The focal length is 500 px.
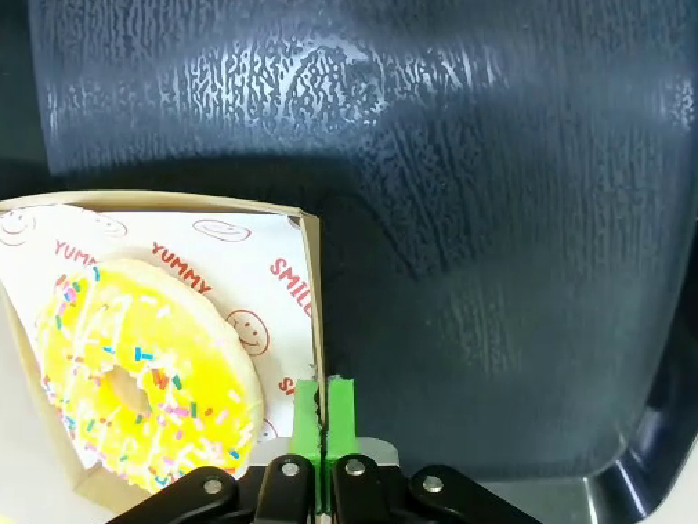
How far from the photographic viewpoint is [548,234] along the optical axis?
0.536 feet

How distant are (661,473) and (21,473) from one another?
14.57 inches

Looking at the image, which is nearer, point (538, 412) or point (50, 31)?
point (50, 31)

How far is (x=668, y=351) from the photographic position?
17.7 centimetres

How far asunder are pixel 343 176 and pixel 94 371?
10.7 cm

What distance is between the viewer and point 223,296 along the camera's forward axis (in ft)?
0.481

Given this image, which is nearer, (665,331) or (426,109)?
(426,109)

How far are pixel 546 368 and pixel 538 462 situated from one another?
0.055 meters

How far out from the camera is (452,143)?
155mm

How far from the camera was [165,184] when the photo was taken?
16.8 centimetres

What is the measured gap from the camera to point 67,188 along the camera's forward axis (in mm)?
173

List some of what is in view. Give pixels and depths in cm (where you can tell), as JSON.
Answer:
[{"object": "yellow sprinkled donut", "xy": [147, 373], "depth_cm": 14.6}, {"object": "paper-lined cardboard box", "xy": [314, 277]}, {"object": "black tray", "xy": [423, 125], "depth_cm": 15.3}]

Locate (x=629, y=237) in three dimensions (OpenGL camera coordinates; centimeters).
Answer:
(10.1, 0.9, -16.1)

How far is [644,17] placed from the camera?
0.429 feet

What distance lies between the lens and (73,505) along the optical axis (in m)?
0.265

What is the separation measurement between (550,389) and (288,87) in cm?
15.2

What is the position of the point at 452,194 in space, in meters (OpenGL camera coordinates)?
(0.034, 0.022, -0.161)

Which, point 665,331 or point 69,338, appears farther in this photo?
point 665,331
